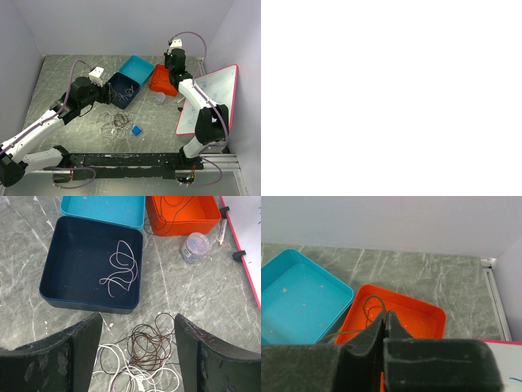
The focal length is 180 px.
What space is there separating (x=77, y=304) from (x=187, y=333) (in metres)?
0.27

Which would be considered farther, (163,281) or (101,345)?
(163,281)

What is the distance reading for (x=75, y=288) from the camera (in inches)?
15.35

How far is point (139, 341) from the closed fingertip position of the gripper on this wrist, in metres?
0.24

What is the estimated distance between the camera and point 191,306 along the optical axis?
16.65 inches

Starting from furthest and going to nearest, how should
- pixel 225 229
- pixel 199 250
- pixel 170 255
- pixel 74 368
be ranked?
pixel 225 229 → pixel 170 255 → pixel 199 250 → pixel 74 368

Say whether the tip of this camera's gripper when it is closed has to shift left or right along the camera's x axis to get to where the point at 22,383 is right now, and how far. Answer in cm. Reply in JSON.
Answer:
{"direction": "left", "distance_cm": 4.1}

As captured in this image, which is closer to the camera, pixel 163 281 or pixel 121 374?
pixel 121 374

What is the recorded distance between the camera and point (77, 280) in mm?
397

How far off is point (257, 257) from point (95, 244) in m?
0.42

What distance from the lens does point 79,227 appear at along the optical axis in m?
0.41

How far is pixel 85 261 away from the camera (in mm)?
413

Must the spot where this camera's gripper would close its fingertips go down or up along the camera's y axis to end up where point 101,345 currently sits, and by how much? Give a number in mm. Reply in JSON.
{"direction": "down", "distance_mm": 83}

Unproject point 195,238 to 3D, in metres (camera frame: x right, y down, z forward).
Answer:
(0.160, -0.137, 0.423)

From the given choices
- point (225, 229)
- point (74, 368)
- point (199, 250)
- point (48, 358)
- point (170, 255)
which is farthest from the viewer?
point (225, 229)

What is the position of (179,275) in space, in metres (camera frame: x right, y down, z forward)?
(0.127, -0.047, 0.444)

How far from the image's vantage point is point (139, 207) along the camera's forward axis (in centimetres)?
48.4

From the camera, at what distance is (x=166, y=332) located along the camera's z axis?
1.291 ft

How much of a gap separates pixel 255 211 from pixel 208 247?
19.1 centimetres

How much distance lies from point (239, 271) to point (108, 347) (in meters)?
0.42

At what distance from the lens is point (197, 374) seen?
8.2 cm

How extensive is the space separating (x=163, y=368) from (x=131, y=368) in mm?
70

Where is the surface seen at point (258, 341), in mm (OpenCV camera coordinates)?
(330, 122, 423)

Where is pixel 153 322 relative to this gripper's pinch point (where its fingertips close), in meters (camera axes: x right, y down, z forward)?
(0.046, 0.045, 0.247)

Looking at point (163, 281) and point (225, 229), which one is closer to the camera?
point (163, 281)

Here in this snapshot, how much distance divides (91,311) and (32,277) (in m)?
0.14

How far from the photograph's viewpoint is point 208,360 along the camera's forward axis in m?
0.07
